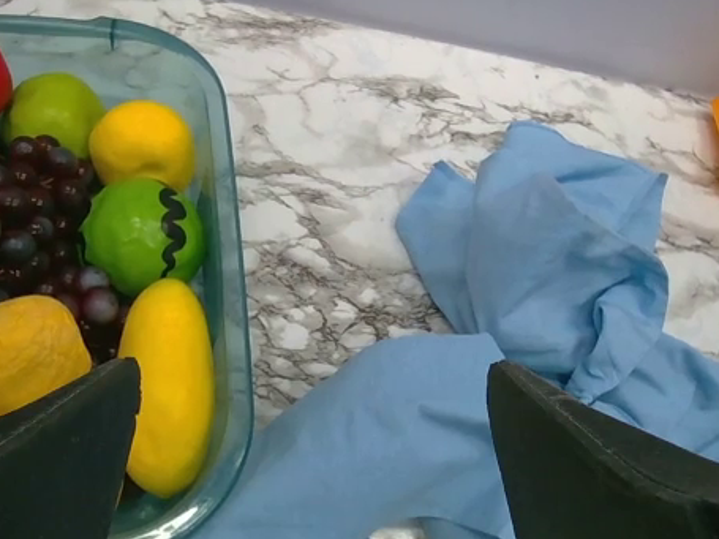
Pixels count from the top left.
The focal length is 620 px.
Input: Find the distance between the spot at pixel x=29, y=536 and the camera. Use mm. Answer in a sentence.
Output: In this image, the depth of the spot at pixel x=29, y=536 is roughly 94 mm.
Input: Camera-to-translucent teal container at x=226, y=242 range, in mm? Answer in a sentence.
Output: The distance from the camera to the translucent teal container at x=226, y=242 is 375 mm.
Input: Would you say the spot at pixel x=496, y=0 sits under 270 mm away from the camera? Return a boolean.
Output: False
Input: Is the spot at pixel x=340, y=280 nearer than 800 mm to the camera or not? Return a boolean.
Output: True
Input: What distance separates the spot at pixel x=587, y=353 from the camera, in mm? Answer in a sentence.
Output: The spot at pixel x=587, y=353 has a depth from the camera of 434 mm.
